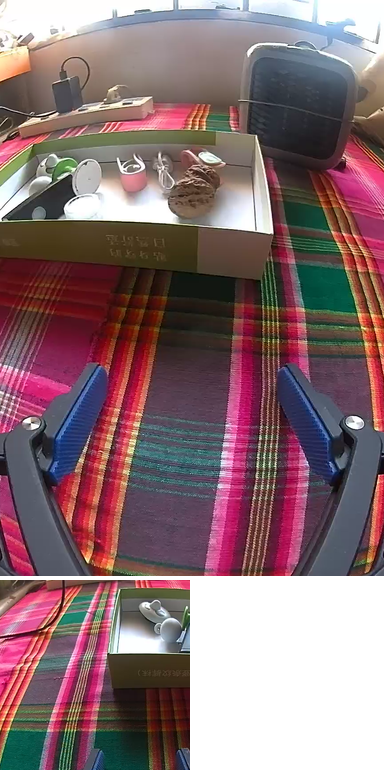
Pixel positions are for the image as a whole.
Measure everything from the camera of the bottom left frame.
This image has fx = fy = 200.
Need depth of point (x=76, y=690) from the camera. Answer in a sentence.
The camera is separated from point (x=76, y=690) by 172 mm.
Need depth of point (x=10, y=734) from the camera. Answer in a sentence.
The camera is separated from point (x=10, y=734) by 150 mm.
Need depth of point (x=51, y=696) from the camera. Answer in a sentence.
The camera is separated from point (x=51, y=696) by 171 mm.
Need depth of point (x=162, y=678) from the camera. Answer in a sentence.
The camera is separated from point (x=162, y=678) by 146 mm.
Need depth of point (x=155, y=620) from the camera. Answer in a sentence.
The camera is separated from point (x=155, y=620) by 211 mm.
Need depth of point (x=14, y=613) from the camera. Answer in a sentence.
The camera is separated from point (x=14, y=613) by 352 mm.
